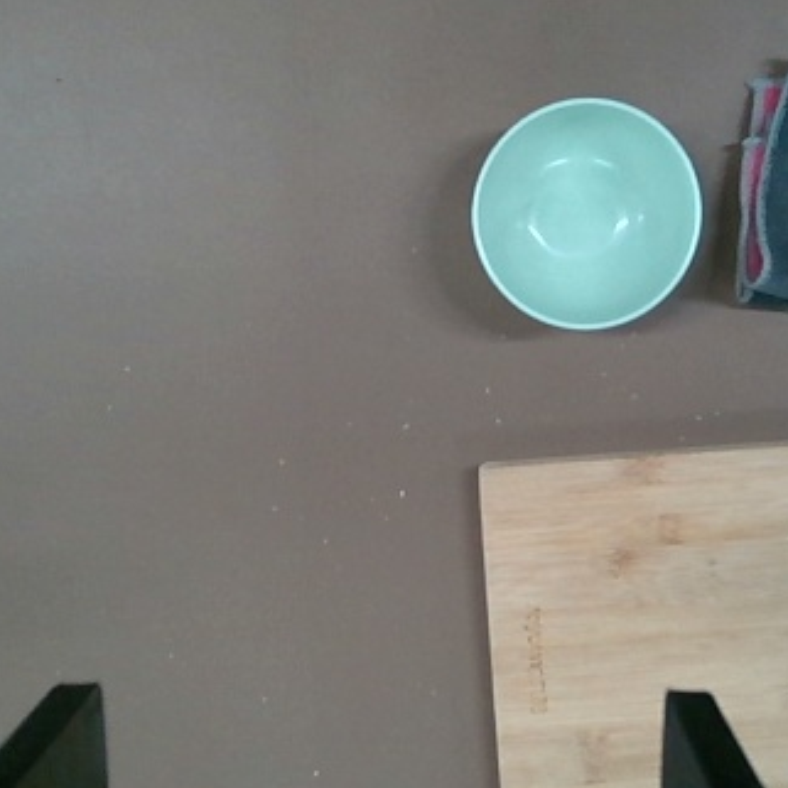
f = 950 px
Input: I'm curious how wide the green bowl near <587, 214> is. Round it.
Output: 12 centimetres
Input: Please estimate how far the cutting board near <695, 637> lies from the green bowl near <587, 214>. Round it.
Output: 26 centimetres
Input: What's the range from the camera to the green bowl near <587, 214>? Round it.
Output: 54 centimetres
